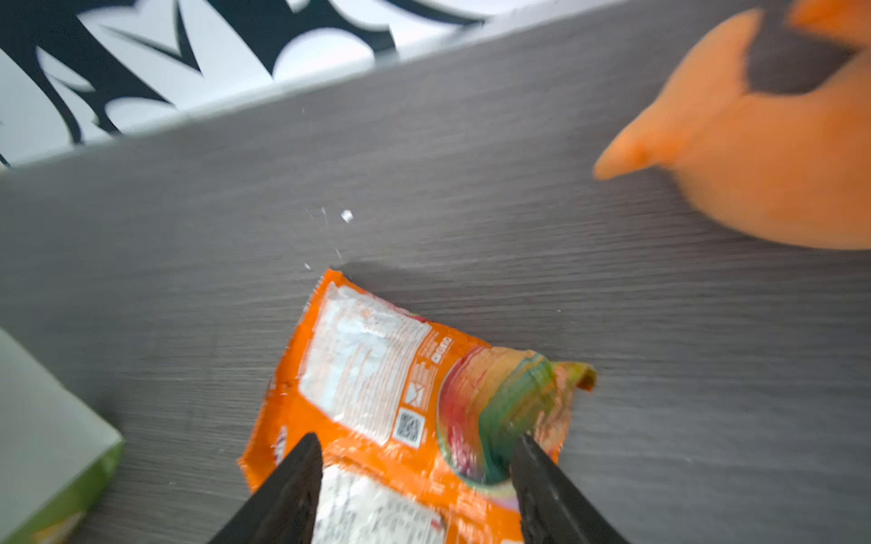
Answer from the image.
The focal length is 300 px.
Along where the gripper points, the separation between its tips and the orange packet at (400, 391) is 35 mm.
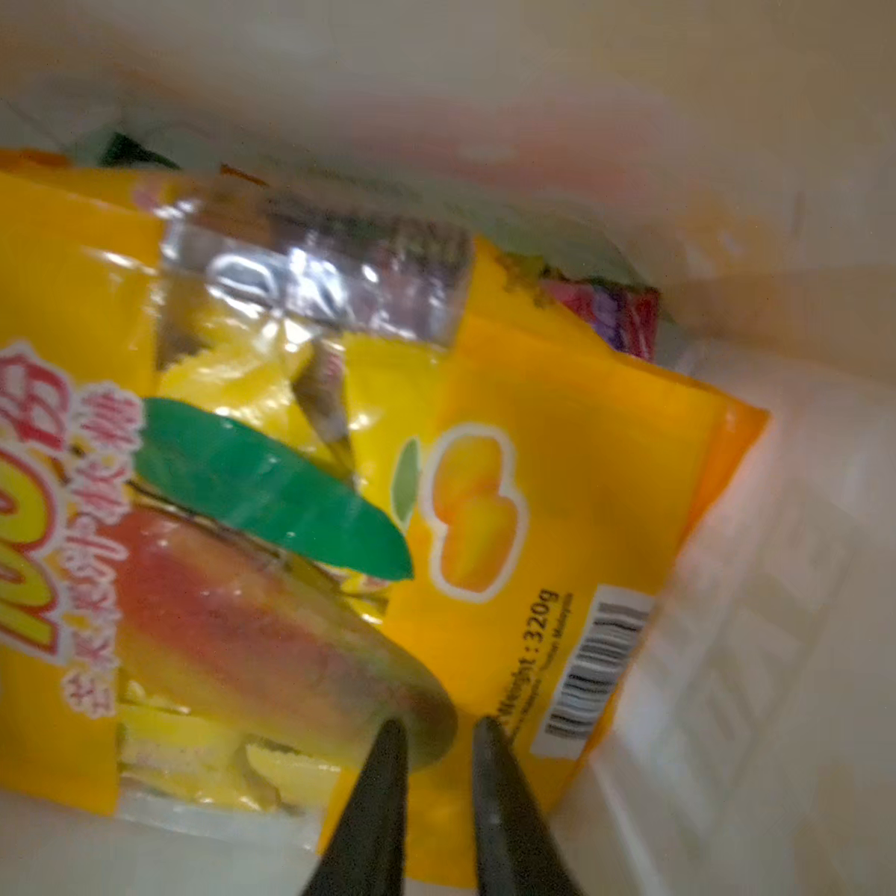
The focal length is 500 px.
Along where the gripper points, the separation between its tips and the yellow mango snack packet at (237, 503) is 15 mm.
